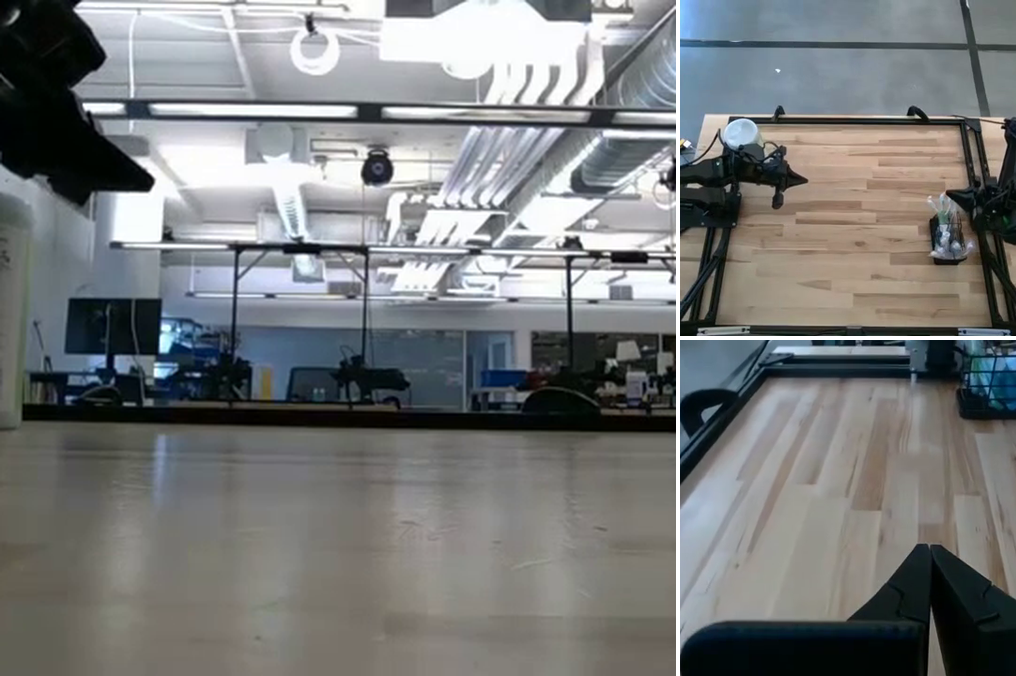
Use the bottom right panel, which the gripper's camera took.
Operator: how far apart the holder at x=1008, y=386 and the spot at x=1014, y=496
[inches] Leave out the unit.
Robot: 8.1
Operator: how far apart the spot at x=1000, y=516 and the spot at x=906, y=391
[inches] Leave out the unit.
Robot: 13.6
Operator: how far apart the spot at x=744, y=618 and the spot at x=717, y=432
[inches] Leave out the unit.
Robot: 13.2
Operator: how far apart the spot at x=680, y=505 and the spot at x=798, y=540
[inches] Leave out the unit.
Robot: 6.7
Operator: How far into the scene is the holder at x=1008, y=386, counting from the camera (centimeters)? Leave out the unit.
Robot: 44.3
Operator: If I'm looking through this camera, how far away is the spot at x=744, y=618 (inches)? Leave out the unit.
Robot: 11.6
